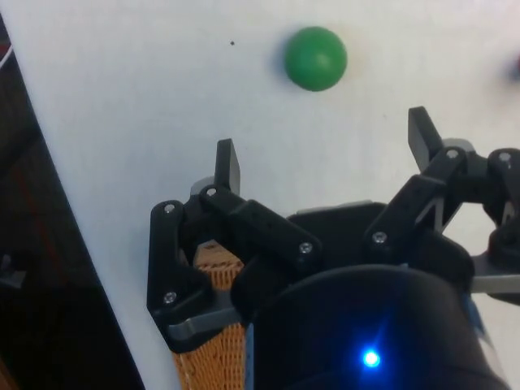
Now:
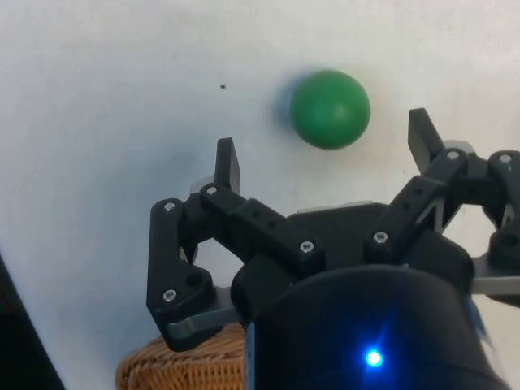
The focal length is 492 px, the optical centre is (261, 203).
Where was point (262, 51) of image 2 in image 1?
[261, 12]
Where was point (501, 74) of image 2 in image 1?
[461, 30]
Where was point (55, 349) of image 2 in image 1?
[100, 272]
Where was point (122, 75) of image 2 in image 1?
[152, 34]
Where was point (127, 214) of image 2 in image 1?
[157, 152]
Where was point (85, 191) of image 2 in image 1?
[124, 132]
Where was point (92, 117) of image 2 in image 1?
[129, 69]
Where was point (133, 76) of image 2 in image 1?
[161, 35]
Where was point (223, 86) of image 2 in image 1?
[231, 43]
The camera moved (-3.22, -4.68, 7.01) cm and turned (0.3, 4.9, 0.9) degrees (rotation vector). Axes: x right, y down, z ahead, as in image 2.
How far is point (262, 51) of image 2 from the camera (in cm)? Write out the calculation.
Match in image 1: (261, 12)
Lens distortion: small
With the camera's turn undone = (261, 12) rotated by (-0.3, -4.9, -0.9) degrees = (216, 15)
Parallax in x = 216 - 262 = -46 px
Pixels from centre = 216 - 261 = -45 px
Depth = (focal length * move right - pixels from centre * move ahead) / parallax = (492 * (-3.22) - (-45) * 7.01) / (-46) = (-1584.24 - (-315.45)) / (-46) = -1268.79 / (-46) = 27.6 cm
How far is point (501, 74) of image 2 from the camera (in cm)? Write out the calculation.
Match in image 1: (461, 30)
Lens distortion: small
With the camera's turn undone = (461, 30) rotated by (-0.3, -4.9, -0.9) degrees = (411, 35)
Parallax in x = 411 - 501 = -90 px
Pixels from centre = 411 - 261 = 150 px
Depth = (focal length * move right - pixels from centre * move ahead) / parallax = (492 * (-3.22) - 150 * 7.01) / (-90) = (-1584.24 - 1051.5) / (-90) = -2635.74 / (-90) = 29.3 cm
